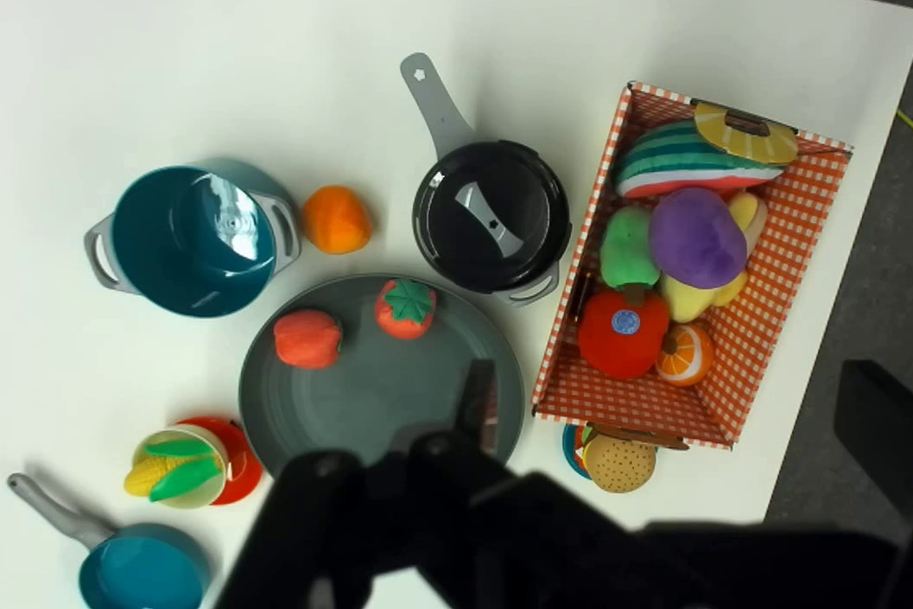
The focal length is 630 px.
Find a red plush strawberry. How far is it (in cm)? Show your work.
Pixel: (406, 299)
Endpoints: (376, 299), (432, 318)
Size in the image = sqrt((432 - 376)**2 + (318 - 299)**2) = 59 px
Physical size ~ 4.8 cm
Distance = focal length * physical size / size in the image = 630 * 4.8 / 59 = 51.3 cm
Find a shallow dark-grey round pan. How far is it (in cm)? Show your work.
Pixel: (337, 407)
Endpoints: (240, 379), (516, 363)
Size in the image = sqrt((516 - 240)**2 + (379 - 363)**2) = 276 px
Physical size ~ 24.2 cm
Distance = focal length * physical size / size in the image = 630 * 24.2 / 276 = 55.2 cm
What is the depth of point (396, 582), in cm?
67.6
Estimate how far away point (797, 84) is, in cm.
54.9
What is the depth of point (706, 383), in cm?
57.4
